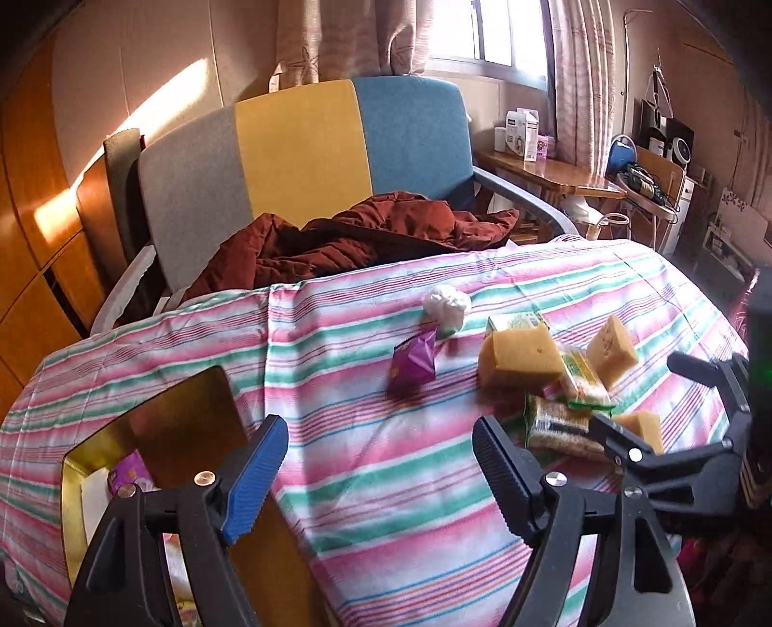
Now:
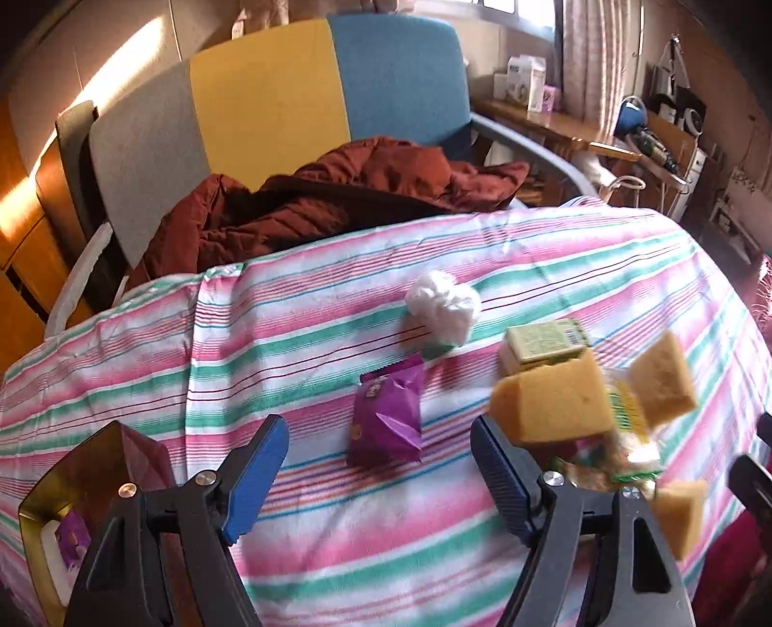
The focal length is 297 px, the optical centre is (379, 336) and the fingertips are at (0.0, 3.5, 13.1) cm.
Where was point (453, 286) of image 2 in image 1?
[453, 292]
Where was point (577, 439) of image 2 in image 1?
[541, 383]
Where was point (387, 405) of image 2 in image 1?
[415, 352]
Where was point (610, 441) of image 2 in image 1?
[564, 381]
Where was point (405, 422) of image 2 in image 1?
[425, 362]
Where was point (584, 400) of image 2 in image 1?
[538, 351]
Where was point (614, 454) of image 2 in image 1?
[569, 389]
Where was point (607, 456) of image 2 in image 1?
[566, 394]
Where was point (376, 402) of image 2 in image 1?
[408, 351]
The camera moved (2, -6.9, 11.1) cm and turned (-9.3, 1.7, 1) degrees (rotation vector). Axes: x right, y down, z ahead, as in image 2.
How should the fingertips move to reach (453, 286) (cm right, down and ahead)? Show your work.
In image 1: (453, 292)
Lens distortion: small
Corrected for the turn = (453, 292) rotated by (9.3, -1.7, -1) degrees = (445, 240)
Parallax in y = 240 - 286 = -46 px
Pixels from centre = 240 - 336 = -96 px
Depth = (focal length · move down - pixels from centre · move ahead) / parallax = (297 · (-6.9) - (-96) · 11.1) / (-46) = (-2049.3 - (-1065.6)) / (-46) = -983.7 / (-46) = 21.4 cm
Right of the camera ≈ 5.5 cm
Down from the camera ≈ -3.7 cm
From the fingertips = (right, down, depth) - fingertips = (5.5, -3.7, 21.4) - (0.0, 3.5, 13.1) = (5.5, -7.2, 8.3) cm
Between the fingers? no
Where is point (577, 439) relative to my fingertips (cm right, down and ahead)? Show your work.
In image 1: (541, 383)
Lens distortion: too large to triangulate
Estimated depth ≈ 14.2 cm
Right of the camera ≈ 12.0 cm
Down from the camera ≈ 6.2 cm
From the fingertips = (right, down, depth) - fingertips = (12.0, 6.2, 14.2) - (0.0, 3.5, 13.1) = (12.0, 2.7, 1.1) cm
Between the fingers? no
